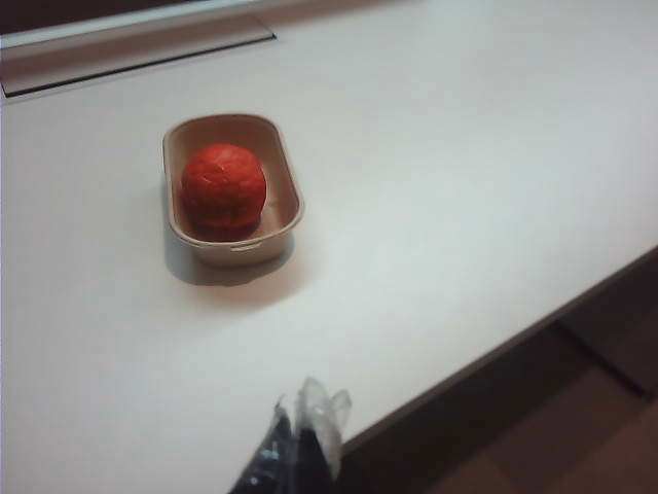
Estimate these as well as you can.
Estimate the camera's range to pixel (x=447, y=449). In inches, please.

Roughly 41.7 inches from the viewpoint.

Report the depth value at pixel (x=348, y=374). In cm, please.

That's 34.7 centimetres.

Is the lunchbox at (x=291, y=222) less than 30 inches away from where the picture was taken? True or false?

True

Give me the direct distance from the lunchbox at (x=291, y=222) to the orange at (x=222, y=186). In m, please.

Somewhere around 0.065 metres.

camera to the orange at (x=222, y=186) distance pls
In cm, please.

38.7 centimetres or so.

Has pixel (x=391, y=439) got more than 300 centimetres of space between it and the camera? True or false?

False

